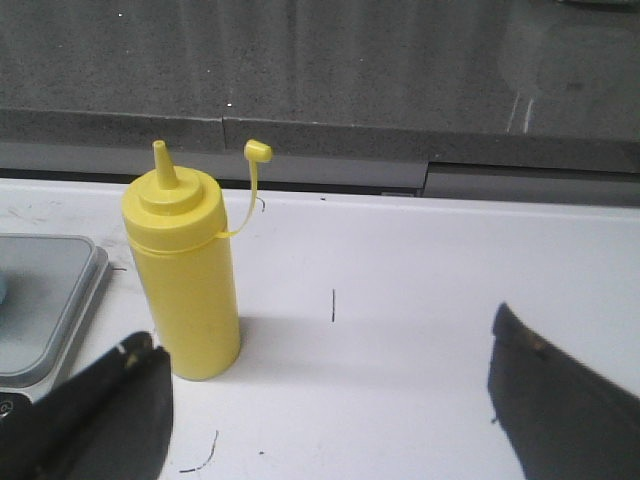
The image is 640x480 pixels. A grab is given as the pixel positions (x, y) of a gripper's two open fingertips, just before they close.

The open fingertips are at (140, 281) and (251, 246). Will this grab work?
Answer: No

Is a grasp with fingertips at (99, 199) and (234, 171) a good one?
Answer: Yes

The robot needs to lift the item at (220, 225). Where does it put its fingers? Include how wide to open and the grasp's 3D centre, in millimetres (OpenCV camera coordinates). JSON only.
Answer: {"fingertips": [[111, 202], [222, 174]], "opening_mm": 67, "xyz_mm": [-90, -25, 300]}

